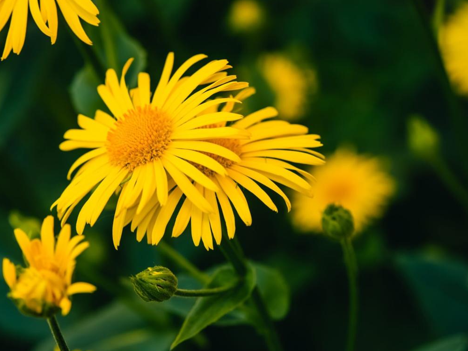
Question: If I'm looking through this camera, how far away is the out-of-focus yellow blossom near [345, 190] (cm)?
Answer: 43.2 centimetres.

Question: Roughly how far is the dense yellow disc florets near [139, 137] from the green leaf near [217, 302] in the actual scene (cm)?
Answer: 4.8 centimetres.

Question: In the real world, how wide is the dense yellow disc florets near [139, 137] (cm)?
Answer: 1.9 centimetres.

Question: distance from camera to the arnica flower near [235, 178] (cm)?
Answer: 23.3 centimetres.

Question: How wide is the out-of-focus yellow blossom near [345, 190], for grasping purposes (cm)?
Answer: 4.7 centimetres.

